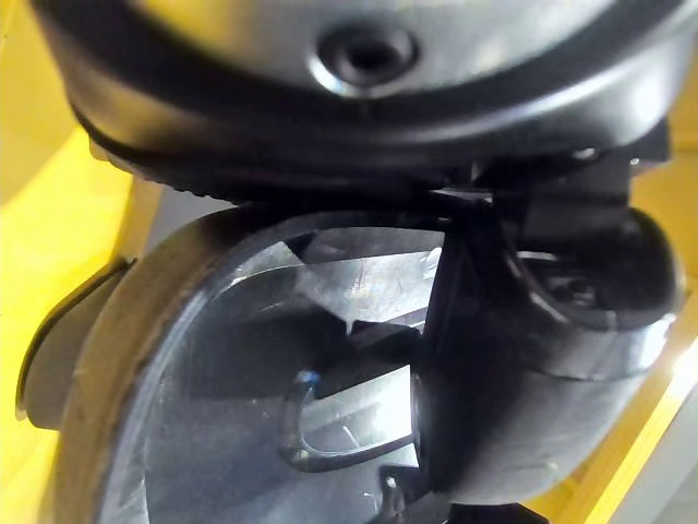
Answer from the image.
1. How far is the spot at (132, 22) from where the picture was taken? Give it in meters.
0.041 m
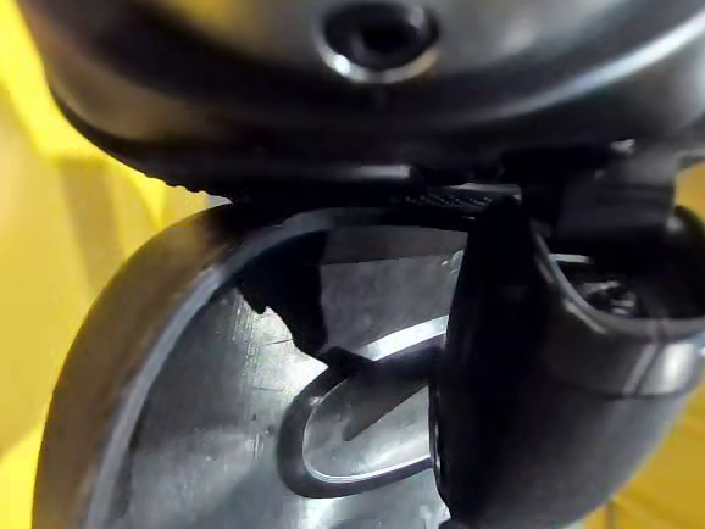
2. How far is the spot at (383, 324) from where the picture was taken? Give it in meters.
0.123 m
